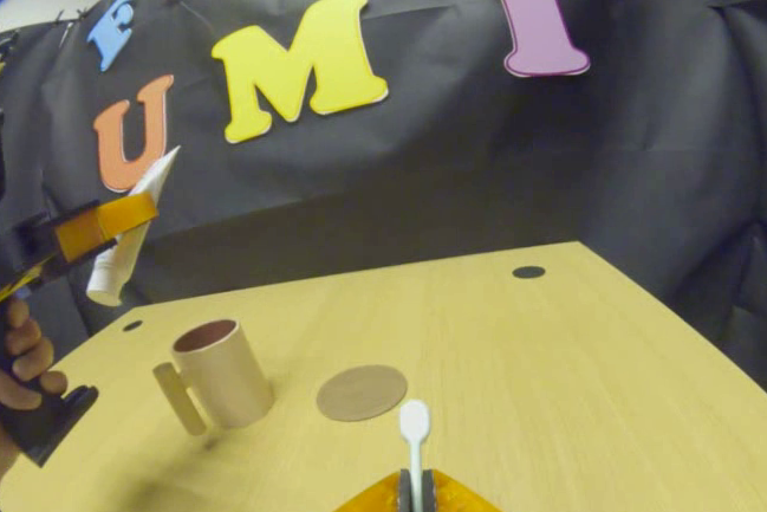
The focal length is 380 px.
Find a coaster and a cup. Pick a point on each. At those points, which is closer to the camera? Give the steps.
Coaster: pixel (364, 391), depth: about 36.4 cm
Cup: pixel (212, 368), depth: about 30.0 cm
Comparison: 30.0 < 36.4
Closer to the camera: cup
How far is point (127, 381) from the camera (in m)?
0.448
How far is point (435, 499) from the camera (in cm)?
11.7
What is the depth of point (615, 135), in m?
0.556
